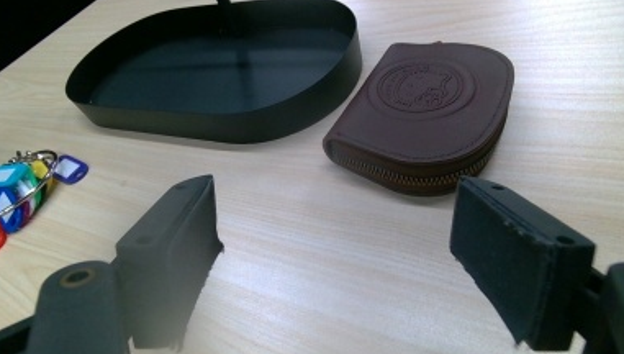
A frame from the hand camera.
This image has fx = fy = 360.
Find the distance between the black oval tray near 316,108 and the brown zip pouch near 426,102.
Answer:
about 7.7 cm
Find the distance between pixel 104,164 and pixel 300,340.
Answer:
about 22.3 cm
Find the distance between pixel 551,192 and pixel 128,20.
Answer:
about 54.0 cm
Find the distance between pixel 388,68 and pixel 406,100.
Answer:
about 3.6 cm
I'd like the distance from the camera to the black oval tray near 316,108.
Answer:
about 24.7 cm
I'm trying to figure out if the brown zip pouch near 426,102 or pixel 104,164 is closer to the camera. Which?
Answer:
the brown zip pouch near 426,102
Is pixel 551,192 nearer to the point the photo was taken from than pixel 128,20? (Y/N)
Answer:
Y
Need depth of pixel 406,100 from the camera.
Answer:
about 20.5 cm
